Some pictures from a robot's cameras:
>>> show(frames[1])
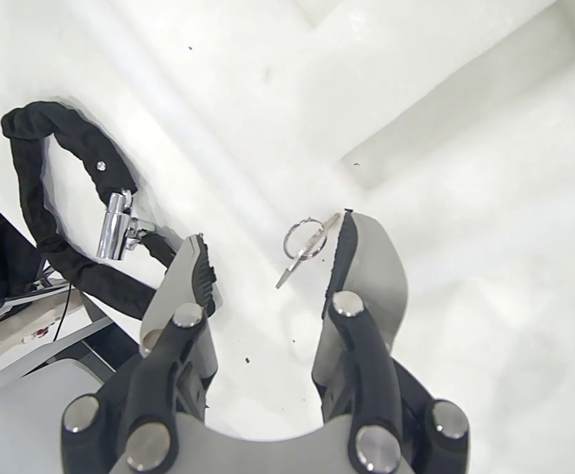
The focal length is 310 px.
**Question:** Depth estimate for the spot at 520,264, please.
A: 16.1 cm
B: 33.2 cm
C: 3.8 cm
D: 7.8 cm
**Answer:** A

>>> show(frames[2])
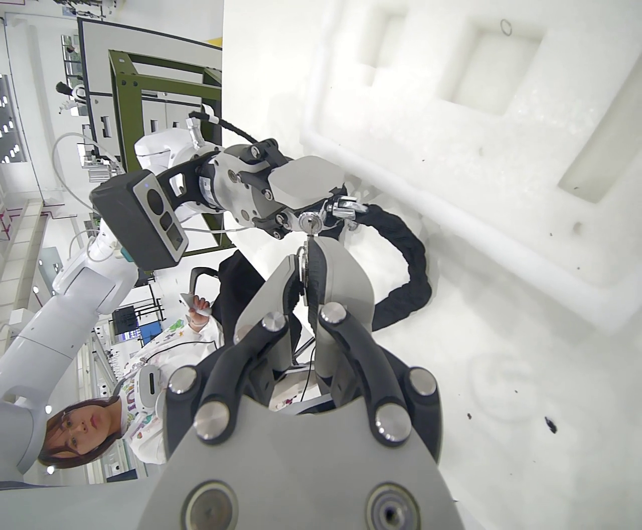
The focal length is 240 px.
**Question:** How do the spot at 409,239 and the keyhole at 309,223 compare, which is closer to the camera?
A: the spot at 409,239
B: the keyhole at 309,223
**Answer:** B

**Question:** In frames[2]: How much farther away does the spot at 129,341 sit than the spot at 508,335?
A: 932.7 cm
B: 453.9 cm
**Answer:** B

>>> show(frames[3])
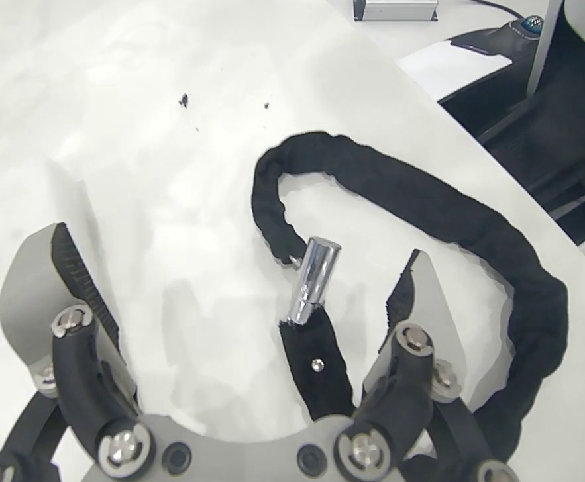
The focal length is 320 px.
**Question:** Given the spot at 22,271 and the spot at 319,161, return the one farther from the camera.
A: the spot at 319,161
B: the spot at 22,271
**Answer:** A

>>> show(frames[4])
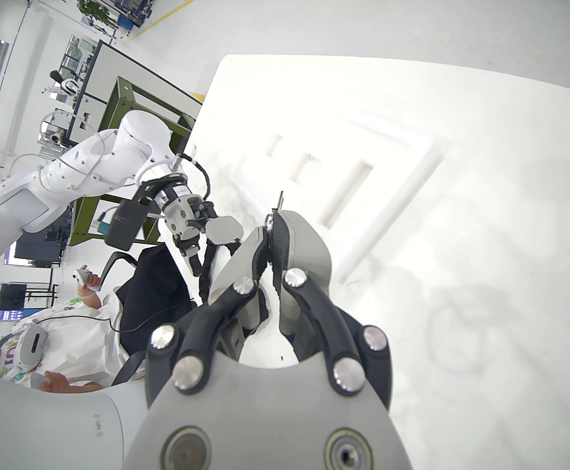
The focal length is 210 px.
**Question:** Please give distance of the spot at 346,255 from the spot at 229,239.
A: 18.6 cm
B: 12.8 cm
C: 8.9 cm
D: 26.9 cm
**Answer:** A

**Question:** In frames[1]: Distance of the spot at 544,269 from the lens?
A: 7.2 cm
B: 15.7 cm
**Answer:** B

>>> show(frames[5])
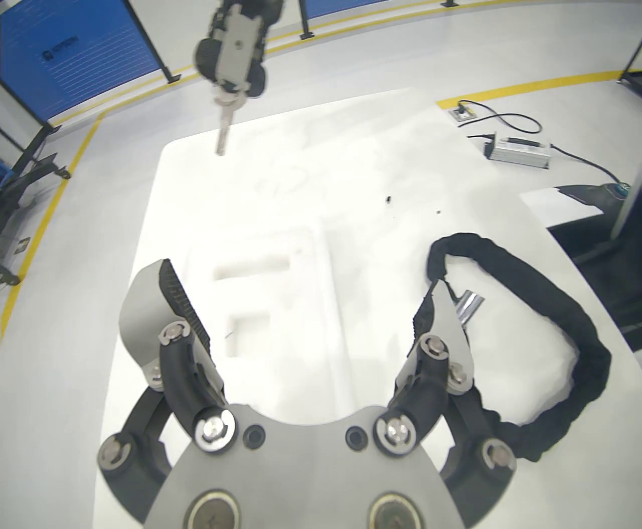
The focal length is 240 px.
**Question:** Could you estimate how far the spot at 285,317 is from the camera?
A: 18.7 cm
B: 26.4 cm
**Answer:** B

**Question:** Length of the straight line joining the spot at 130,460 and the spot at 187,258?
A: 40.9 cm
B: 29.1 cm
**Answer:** B

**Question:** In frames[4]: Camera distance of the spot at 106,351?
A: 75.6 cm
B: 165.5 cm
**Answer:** A

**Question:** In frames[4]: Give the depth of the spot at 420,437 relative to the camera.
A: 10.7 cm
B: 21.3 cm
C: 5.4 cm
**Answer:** B

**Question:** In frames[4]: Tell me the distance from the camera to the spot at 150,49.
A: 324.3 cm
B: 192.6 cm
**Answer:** A

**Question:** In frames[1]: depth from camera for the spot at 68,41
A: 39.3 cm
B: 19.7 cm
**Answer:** B

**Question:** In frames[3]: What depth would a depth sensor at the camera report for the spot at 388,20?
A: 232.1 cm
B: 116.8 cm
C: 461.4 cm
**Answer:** B

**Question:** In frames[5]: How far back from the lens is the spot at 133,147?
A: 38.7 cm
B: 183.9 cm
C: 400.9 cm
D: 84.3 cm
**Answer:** B

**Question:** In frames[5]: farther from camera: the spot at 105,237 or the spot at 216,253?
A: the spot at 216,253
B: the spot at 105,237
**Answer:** B

